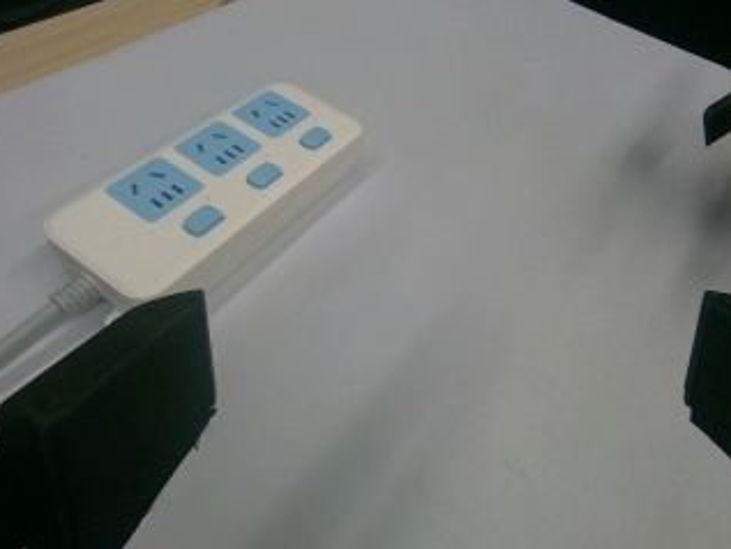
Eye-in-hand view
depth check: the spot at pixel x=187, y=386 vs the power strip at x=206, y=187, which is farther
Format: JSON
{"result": "power strip at x=206, y=187"}

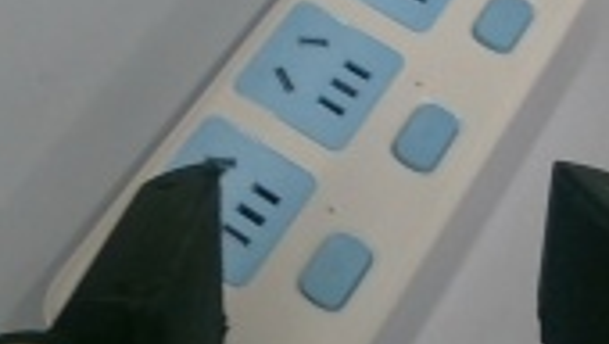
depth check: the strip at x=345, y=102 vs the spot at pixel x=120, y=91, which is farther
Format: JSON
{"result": "spot at pixel x=120, y=91"}

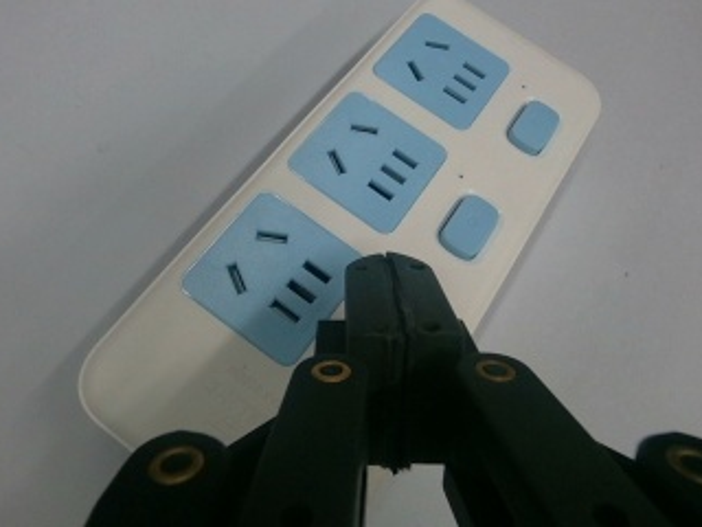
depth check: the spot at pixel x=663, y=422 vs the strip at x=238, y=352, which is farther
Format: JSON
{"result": "spot at pixel x=663, y=422"}

